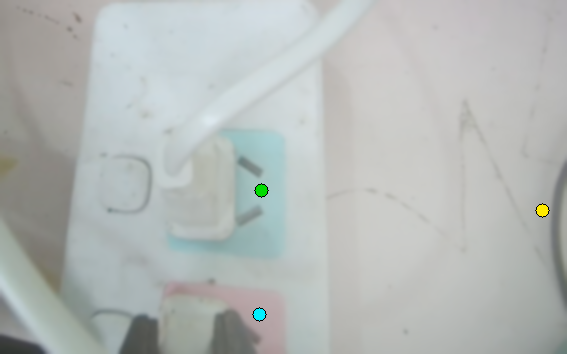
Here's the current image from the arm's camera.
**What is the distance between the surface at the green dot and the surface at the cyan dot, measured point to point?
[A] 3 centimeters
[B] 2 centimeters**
[A] 3 centimeters

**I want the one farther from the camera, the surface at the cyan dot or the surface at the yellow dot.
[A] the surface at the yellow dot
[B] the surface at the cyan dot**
[A] the surface at the yellow dot

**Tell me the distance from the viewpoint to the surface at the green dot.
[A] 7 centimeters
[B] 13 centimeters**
[B] 13 centimeters

